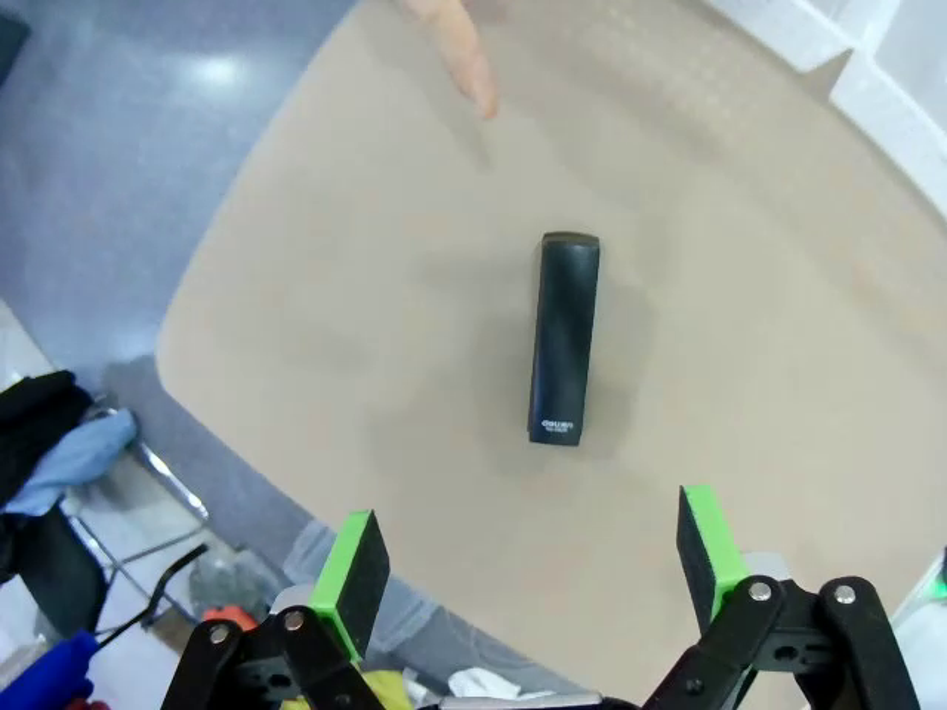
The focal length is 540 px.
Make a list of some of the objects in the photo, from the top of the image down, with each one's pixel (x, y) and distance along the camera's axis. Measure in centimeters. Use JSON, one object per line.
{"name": "black cloth", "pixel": [34, 413], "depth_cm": 113.1}
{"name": "blue cloth", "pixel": [86, 453], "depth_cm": 123.8}
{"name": "orange plastic object", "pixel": [233, 613], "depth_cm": 120.8}

